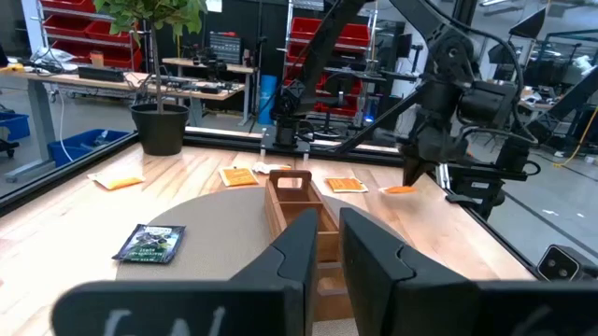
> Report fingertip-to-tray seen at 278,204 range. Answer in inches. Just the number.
12.0
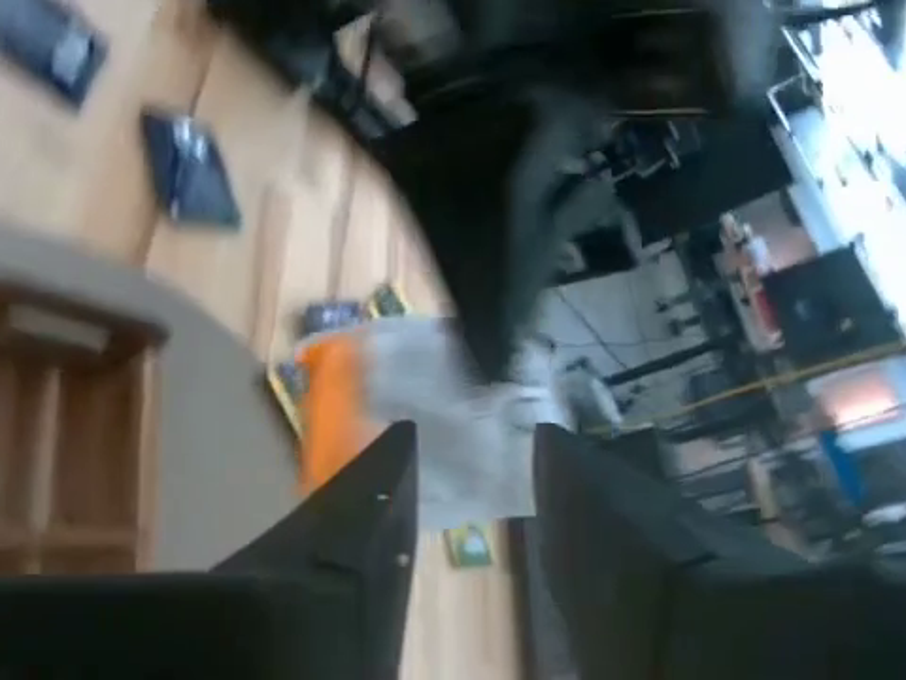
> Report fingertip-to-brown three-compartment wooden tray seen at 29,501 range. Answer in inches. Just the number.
8.4
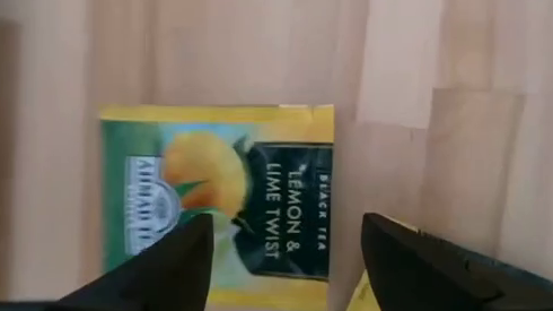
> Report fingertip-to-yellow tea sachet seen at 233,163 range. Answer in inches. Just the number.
1.1
